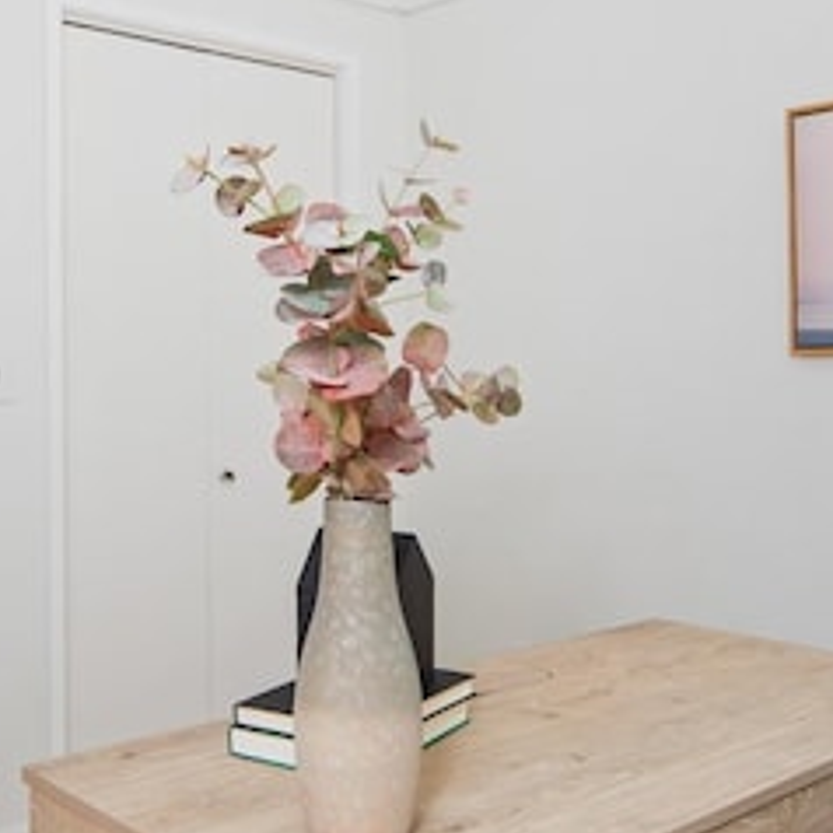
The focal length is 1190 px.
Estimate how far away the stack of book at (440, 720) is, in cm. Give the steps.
Endpoints: (227, 734), (477, 692)
Physical size ≈ 29.8 cm
Size in the image = √((477 − 227)² + (734 − 692)²) = 254 px
Depth = focal length × physical size / size in the image = 1190 × 29.8 / 254 = 139.6 cm
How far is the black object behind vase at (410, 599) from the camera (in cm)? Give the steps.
Endpoints: (419, 538), (419, 680)
Physical size ≈ 17.6 cm
Size in the image = 680 − 538 = 142 px
Depth = focal length × physical size / size in the image = 1190 × 17.6 / 142 = 147.5 cm
